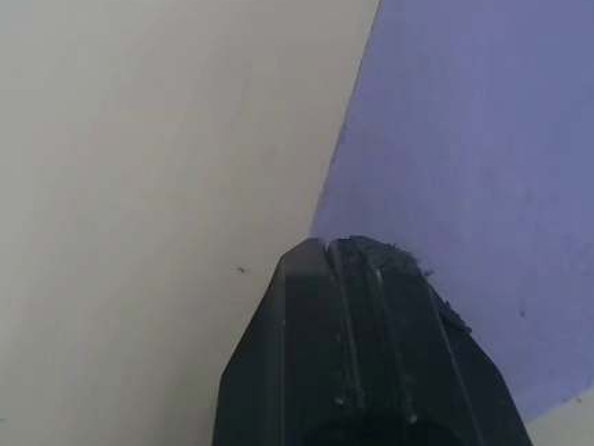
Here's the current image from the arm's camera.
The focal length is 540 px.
depth of the point at (364,199)
About 10.6 cm.
How far is the point at (419,192) from where the picture was taken?
About 10.6 cm.
I want the one farther from the camera, the point at (582,335) or the point at (310,384).
The point at (582,335).
Is the separation between the point at (233,140) and the camera under 7 cm? Reply YES or NO.
NO.
How far is the point at (221,201) to the point at (419,192)?
About 4.1 cm.
Range to the point at (221,201)?
About 11.6 cm.
